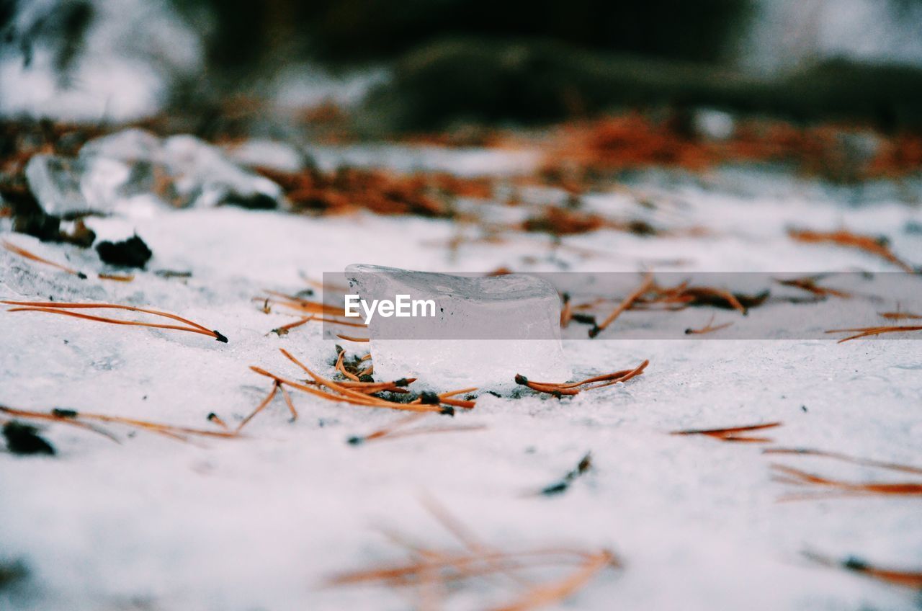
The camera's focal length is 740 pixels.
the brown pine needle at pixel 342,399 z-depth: 15.6 centimetres
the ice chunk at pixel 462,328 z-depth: 16.7 centimetres
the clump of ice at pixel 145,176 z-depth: 27.3 centimetres
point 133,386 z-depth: 14.9 centimetres
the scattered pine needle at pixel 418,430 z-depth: 14.5 centimetres
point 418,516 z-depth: 12.0 centimetres
